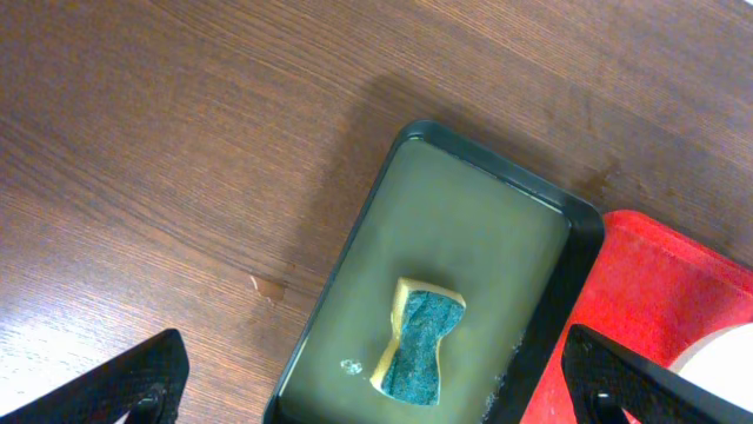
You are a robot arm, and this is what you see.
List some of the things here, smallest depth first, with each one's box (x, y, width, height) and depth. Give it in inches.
- teal and yellow sponge: [371, 278, 95, 127]; 11.8 in
- dark green tray: [262, 121, 343, 303]; 12.5 in
- red cloth: [521, 211, 232, 213]; 13.9 in

